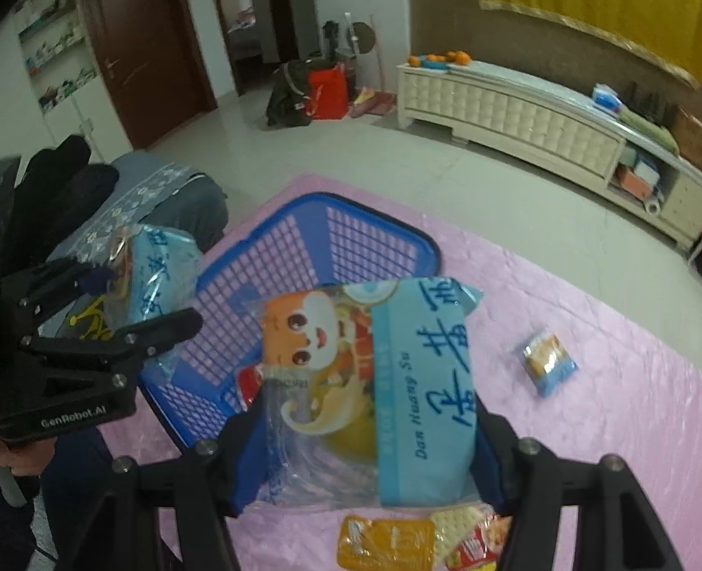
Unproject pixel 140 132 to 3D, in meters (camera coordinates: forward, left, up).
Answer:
(1.942, 1.758, 1.291)

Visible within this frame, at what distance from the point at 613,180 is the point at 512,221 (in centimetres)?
65.6

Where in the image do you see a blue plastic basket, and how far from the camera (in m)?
[242, 258], 0.303 m

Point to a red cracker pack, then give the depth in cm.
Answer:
(473, 543), 19.2 cm

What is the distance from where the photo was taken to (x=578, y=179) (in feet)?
3.670

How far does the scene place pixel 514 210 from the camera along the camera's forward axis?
1.097 metres

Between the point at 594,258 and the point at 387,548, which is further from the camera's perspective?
the point at 594,258

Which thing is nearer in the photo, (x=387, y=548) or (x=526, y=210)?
(x=387, y=548)

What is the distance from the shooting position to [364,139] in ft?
5.020

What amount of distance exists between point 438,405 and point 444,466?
0.060 feet

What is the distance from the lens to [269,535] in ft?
0.706

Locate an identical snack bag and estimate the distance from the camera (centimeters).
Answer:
[381,386], 8.6 centimeters

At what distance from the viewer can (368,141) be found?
151.2 cm

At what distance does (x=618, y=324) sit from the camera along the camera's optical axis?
0.300 metres

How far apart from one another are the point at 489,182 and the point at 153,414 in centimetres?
137.5

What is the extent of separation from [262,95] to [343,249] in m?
2.707

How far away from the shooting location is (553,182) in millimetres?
1189

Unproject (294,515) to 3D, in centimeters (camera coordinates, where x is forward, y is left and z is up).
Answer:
(22.8, 5.6, -21.0)

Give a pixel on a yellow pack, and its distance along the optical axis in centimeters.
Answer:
(385, 543), 20.2 centimeters

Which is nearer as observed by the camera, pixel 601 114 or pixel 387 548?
pixel 387 548

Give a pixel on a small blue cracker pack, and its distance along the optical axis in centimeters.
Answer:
(547, 359), 27.8 centimeters

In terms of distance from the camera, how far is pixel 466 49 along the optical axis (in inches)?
50.62
